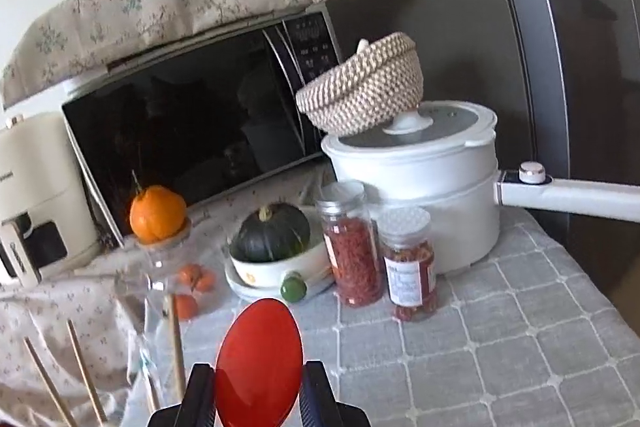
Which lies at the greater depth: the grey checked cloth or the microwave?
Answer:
The microwave.
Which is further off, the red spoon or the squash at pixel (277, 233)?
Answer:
The squash.
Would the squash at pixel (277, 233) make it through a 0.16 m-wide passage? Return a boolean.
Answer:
True
